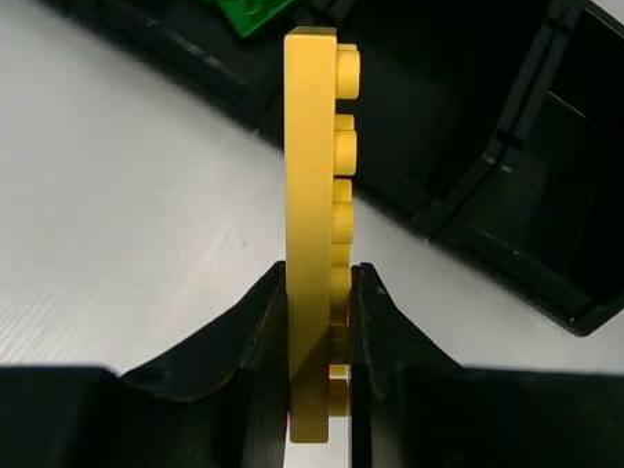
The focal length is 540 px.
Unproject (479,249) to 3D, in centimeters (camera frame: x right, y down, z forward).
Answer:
(10.0, 0.9, 31.7)

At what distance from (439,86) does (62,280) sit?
0.268m

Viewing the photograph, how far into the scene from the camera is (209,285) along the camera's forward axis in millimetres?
311

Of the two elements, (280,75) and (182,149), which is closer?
(280,75)

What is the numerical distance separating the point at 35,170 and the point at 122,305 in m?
0.089

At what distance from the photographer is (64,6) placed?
0.290 metres

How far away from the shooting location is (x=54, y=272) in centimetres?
29.3

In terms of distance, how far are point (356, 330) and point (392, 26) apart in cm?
32.2

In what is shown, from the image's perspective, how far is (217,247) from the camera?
1.037ft

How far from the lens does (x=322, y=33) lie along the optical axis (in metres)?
0.105

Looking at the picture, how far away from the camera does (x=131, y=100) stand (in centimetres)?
32.1

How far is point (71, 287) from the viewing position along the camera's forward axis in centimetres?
29.3

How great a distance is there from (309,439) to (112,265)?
20.3 centimetres

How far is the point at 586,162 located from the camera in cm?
39.1

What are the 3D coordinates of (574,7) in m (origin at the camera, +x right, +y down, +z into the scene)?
(0.162, -0.139, 0.317)

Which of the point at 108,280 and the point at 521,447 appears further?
the point at 108,280

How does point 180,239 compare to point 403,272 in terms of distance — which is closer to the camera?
point 180,239

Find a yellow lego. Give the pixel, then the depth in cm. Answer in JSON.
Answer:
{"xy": [311, 151], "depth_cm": 10.8}
